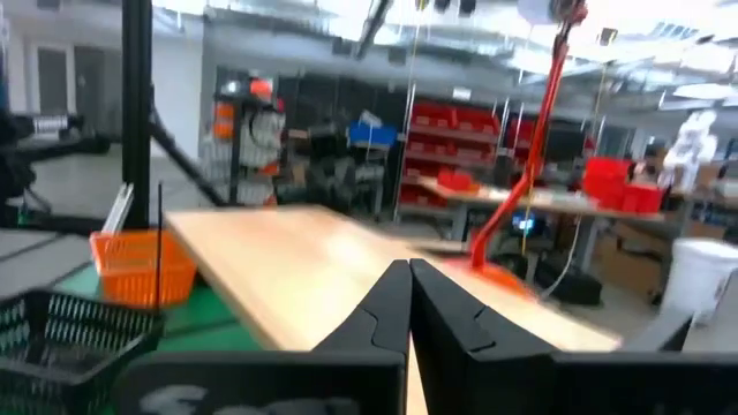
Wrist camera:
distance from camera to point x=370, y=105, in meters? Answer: Roughly 4.218 m.
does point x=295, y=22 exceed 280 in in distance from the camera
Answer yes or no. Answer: No.
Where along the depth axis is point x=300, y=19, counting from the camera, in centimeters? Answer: Roughly 402.1 cm.
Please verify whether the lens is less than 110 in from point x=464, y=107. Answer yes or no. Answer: No.
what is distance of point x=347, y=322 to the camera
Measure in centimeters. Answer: Roughly 6.6 cm.
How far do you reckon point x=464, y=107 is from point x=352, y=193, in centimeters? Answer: Roughly 403.4 cm.
